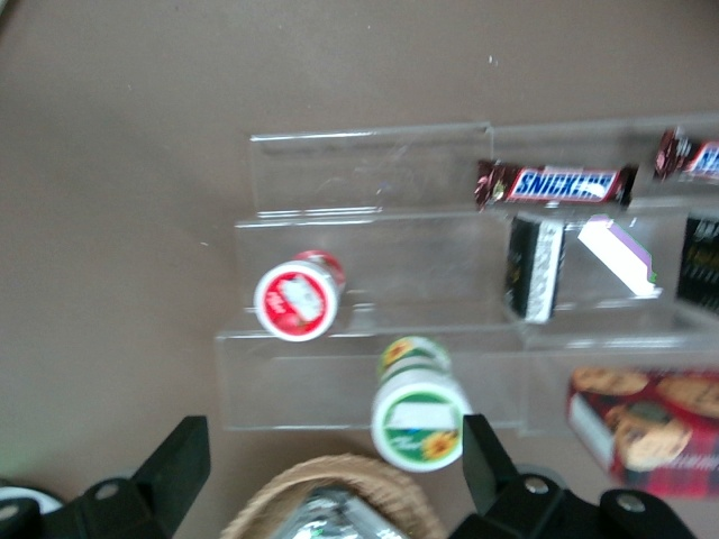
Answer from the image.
### Tell me how far into the scene the green gum at pixel [420, 418] sits, measured from the camera.
Roughly 23.3 cm.

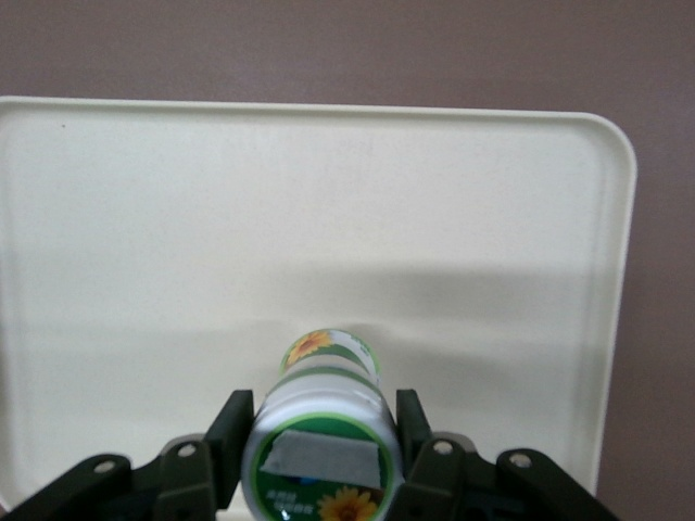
### Tell me how far into the scene the spot at pixel [588, 111] sits, measured from the camera.
Roughly 24.0 cm.

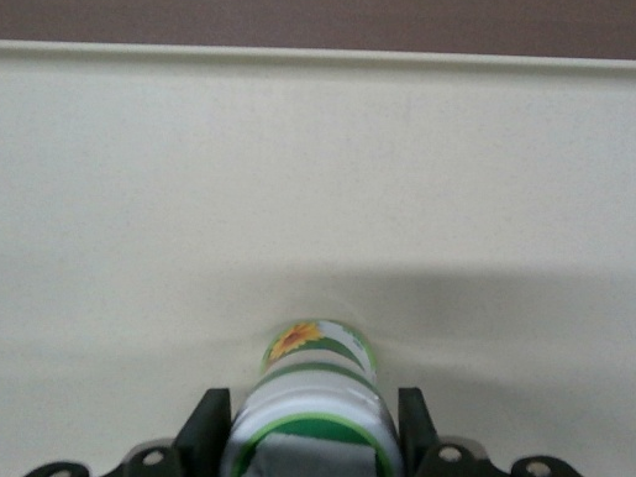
### Tell me how far into the scene the tray at pixel [93, 192] sits, measured from the camera.
Roughly 21.6 cm.

